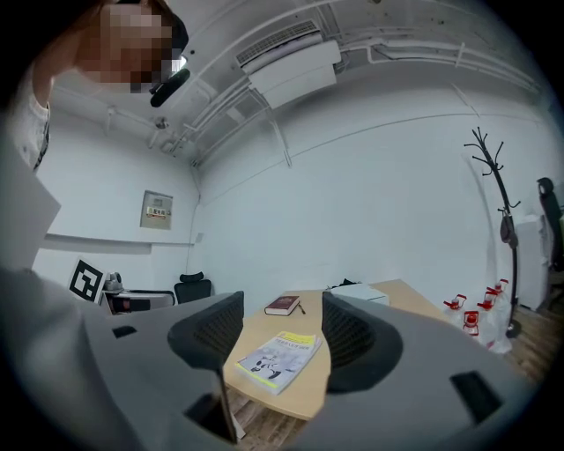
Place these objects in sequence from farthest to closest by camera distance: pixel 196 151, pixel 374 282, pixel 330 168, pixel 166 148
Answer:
pixel 196 151, pixel 166 148, pixel 330 168, pixel 374 282

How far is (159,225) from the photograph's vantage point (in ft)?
4.71

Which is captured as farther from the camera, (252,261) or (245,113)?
(245,113)

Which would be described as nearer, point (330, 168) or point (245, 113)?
point (330, 168)

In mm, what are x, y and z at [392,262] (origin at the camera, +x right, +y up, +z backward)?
(846, -281, -829)

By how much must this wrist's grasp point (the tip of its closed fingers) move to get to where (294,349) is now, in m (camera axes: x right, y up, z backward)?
(0.051, -0.372, -0.255)

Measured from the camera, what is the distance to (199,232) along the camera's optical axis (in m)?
1.90

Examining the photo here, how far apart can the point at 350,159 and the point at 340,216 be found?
539 millimetres

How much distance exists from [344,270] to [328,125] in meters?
1.47

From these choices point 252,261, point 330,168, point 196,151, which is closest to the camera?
point 330,168

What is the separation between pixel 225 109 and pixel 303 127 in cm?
110.7

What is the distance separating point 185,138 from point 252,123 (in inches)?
42.04

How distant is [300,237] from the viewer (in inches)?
47.17

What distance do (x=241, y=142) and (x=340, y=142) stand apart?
1.41 m

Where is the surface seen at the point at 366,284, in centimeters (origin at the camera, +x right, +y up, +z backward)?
(54.8, -38.3, -74.3)

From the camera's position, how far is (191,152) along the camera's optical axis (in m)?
1.85

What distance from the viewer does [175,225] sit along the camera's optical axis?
1.65 meters

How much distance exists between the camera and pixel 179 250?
162.7cm

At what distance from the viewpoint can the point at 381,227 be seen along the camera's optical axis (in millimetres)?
903

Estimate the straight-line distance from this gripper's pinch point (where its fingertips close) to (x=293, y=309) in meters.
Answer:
0.79

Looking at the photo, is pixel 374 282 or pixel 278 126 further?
pixel 278 126

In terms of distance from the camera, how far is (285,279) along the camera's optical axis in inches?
47.93

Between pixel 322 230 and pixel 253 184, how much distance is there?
974 millimetres

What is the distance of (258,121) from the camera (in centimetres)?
163.3

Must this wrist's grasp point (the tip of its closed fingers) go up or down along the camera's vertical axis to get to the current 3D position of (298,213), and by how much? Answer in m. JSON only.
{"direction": "up", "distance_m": 0.173}

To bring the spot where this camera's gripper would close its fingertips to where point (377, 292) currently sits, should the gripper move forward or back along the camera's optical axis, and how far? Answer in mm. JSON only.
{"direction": "forward", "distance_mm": 460}

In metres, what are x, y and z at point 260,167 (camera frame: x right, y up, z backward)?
(-0.263, 0.709, -1.521)
